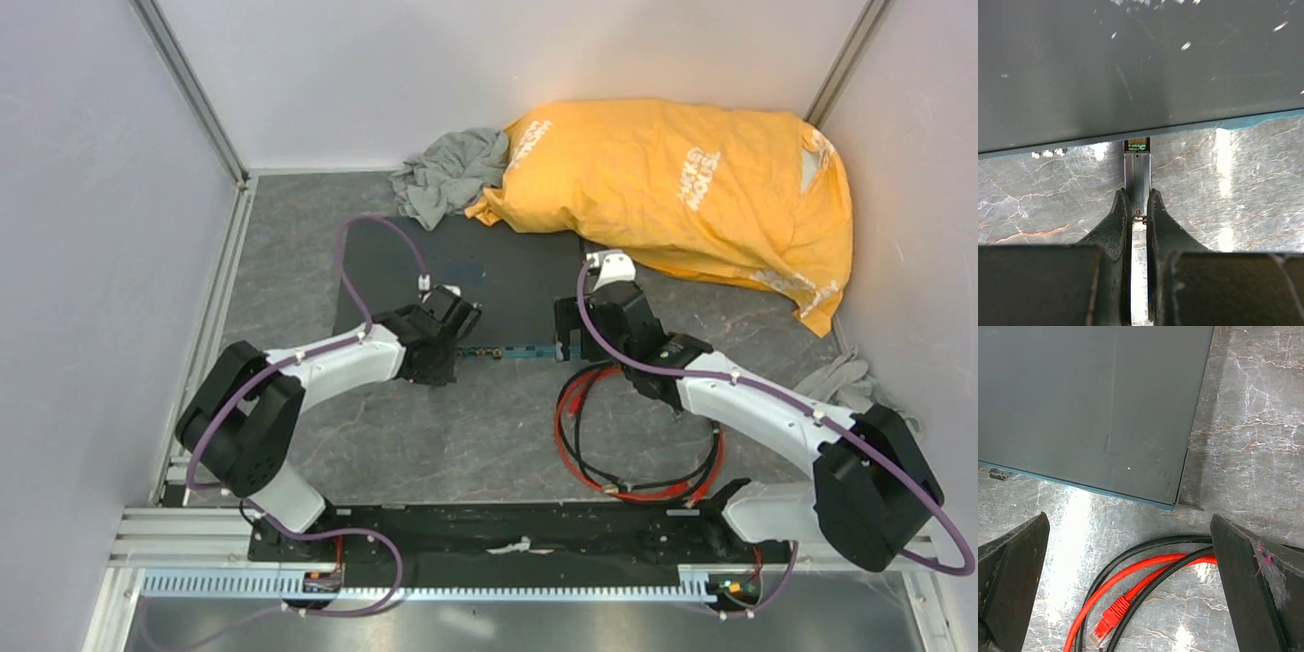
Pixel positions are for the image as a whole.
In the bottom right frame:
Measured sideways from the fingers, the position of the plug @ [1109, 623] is 1.7 centimetres left.
